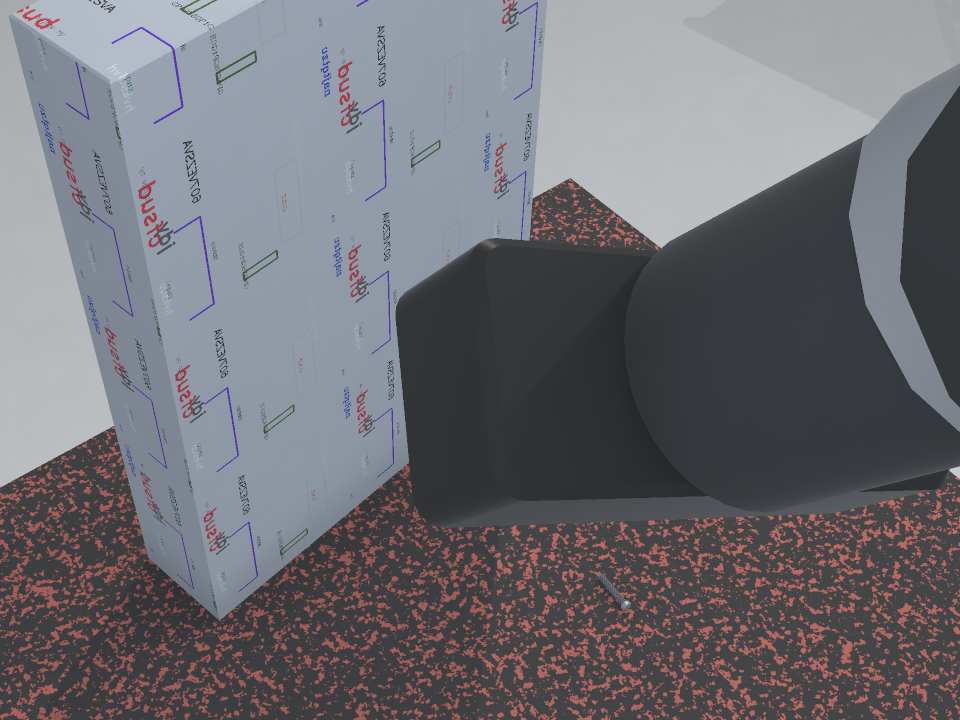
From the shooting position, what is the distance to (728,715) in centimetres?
61.0

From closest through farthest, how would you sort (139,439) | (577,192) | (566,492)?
(566,492) → (139,439) → (577,192)

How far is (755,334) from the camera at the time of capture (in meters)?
0.281

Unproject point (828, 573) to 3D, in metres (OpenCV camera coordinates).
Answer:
(0.163, 0.100, 0.660)

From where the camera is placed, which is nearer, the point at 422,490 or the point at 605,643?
the point at 422,490

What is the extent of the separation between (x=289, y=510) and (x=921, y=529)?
0.302 meters

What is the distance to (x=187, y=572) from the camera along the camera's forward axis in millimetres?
626

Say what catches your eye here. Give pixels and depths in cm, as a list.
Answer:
- box (270,238): 51.3 cm

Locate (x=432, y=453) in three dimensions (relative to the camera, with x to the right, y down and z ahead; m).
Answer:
(-0.011, 0.021, 0.323)

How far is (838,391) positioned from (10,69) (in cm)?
203.4

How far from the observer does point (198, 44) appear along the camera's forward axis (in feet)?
1.422

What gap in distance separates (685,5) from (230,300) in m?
1.880

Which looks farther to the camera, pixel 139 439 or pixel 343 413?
pixel 343 413

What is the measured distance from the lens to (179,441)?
1.774 feet

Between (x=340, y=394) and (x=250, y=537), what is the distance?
0.244ft

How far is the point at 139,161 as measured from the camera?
1.445ft

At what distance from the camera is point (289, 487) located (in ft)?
2.030

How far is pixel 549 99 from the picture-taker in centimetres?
209.0
